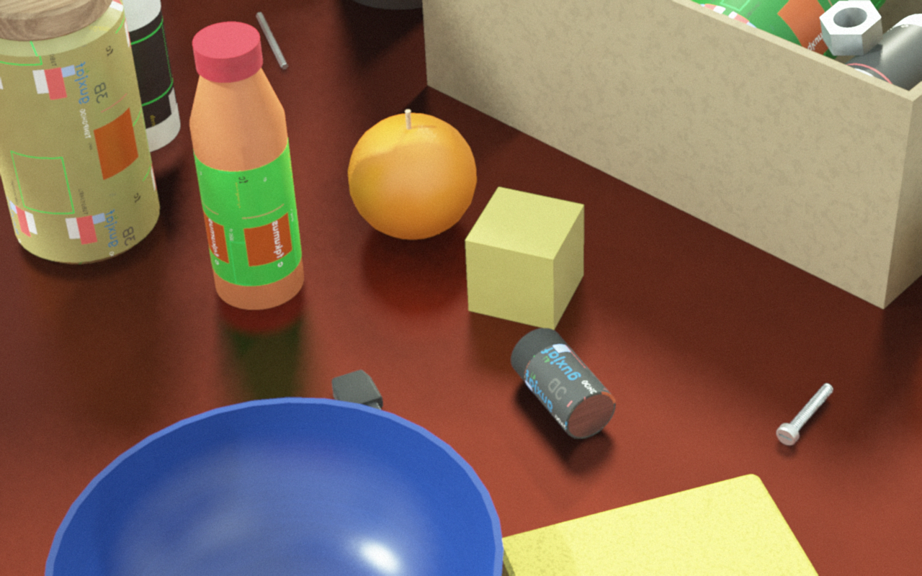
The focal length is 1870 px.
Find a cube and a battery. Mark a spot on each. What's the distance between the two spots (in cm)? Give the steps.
Cube: at (525, 258), depth ≈ 86.9 cm
Battery: at (562, 383), depth ≈ 82.7 cm
Offset across the image ≈ 5.8 cm
Depth offset = 86.9 − 82.7 = 4.2 cm
Straight-line distance = √(offset across the image² + depth offset²) = √(5.8² + 4.2²) = 7.2 cm
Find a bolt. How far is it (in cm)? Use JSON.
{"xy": [792, 428], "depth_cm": 82.2}
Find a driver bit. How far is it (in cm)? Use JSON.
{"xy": [271, 40], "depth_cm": 108.9}
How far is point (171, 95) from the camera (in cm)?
101.2
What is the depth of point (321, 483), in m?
0.78
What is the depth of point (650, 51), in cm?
91.6
